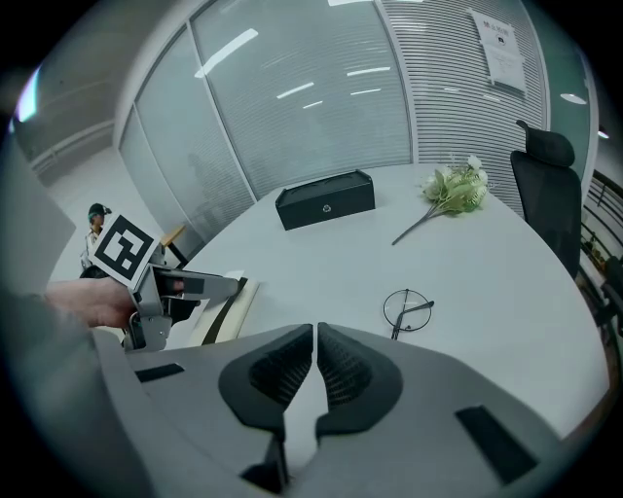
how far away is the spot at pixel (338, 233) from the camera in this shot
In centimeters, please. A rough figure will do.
The depth is 32 centimeters.
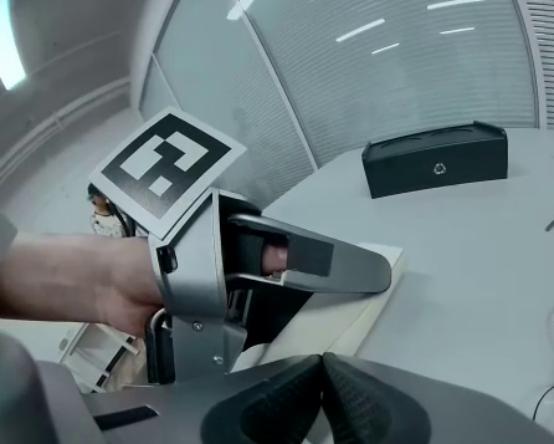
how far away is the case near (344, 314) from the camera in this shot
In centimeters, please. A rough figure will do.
The depth is 11 centimeters.
